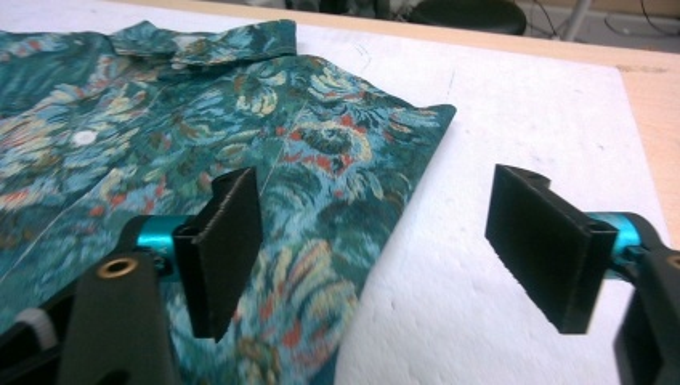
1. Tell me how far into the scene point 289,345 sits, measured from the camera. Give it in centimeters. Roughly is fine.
That's 13 centimeters.
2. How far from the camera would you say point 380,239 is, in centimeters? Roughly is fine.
I'd estimate 16 centimeters.
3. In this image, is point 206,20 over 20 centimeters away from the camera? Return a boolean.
true
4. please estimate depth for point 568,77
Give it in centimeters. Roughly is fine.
27 centimeters.
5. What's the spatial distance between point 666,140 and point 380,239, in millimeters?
About 241 millimeters.
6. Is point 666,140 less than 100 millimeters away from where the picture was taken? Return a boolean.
false
